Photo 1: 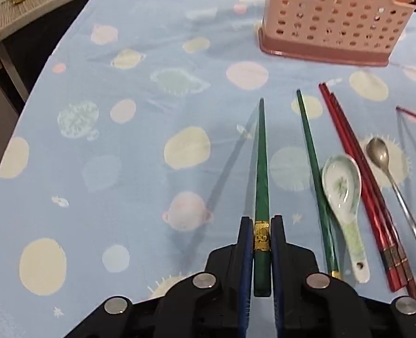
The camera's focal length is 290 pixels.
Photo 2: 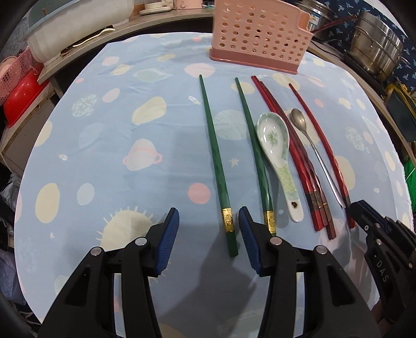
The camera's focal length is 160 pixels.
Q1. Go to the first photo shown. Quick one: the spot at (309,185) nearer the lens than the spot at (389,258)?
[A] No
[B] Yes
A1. [A]

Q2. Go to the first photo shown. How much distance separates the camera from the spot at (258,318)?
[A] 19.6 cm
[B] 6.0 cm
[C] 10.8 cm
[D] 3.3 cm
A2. [A]

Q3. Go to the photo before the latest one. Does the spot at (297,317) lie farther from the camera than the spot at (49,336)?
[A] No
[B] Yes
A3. [A]

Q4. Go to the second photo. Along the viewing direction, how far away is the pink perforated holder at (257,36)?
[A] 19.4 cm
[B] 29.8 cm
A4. [A]

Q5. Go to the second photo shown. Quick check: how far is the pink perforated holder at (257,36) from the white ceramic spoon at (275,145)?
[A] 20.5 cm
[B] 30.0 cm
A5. [A]

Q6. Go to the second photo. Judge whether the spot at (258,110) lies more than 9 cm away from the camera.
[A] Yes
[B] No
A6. [A]

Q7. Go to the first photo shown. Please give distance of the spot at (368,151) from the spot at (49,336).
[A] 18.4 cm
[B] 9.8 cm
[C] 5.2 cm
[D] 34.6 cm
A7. [D]

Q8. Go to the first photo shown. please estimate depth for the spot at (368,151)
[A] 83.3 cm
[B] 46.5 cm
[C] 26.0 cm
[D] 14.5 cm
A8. [C]

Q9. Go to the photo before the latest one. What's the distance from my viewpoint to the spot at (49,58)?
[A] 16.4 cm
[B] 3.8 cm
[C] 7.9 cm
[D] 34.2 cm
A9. [D]

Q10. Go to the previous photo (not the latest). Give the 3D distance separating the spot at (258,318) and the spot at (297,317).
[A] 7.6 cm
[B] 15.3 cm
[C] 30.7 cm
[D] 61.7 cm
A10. [B]

